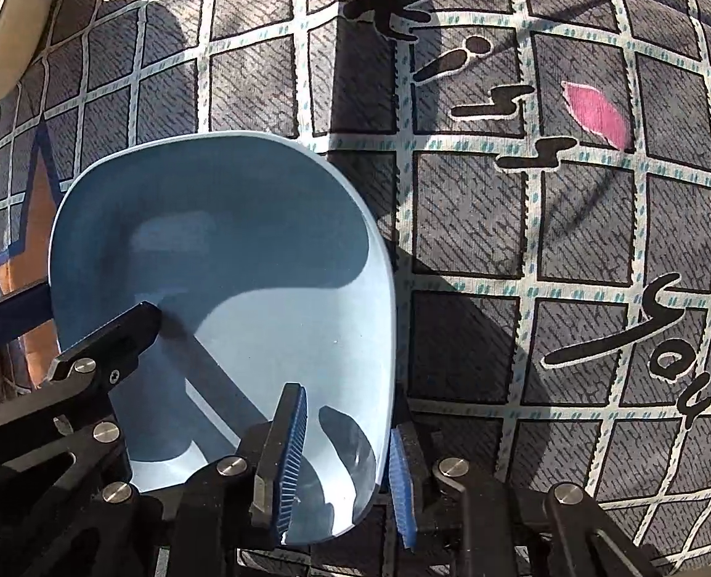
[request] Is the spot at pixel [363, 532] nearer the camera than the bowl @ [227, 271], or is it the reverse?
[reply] The bowl @ [227, 271]
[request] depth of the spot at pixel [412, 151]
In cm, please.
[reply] 12.5 centimeters
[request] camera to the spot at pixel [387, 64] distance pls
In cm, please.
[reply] 12.0 centimeters
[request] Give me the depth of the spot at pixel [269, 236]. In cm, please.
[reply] 12.7 centimeters
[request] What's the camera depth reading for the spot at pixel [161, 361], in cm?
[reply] 14.7 centimeters
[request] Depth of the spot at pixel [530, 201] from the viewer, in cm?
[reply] 12.1 centimeters
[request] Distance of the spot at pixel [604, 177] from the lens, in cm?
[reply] 11.4 centimeters
